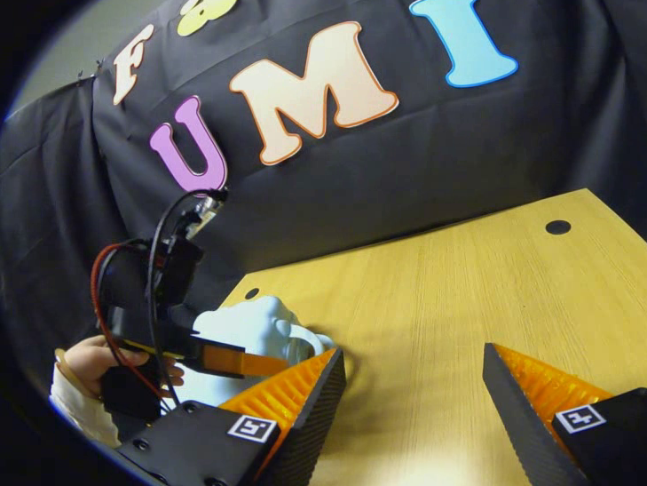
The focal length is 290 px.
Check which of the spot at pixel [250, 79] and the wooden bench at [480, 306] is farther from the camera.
spot at pixel [250, 79]
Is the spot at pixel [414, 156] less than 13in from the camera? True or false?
false
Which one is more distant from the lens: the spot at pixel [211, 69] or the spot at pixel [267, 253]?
spot at pixel [267, 253]
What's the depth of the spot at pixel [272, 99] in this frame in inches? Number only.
25.3
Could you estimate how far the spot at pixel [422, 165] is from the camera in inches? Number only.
24.5
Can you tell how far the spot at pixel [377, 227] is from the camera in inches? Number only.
30.0
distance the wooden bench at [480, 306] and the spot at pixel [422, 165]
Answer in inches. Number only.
15.5
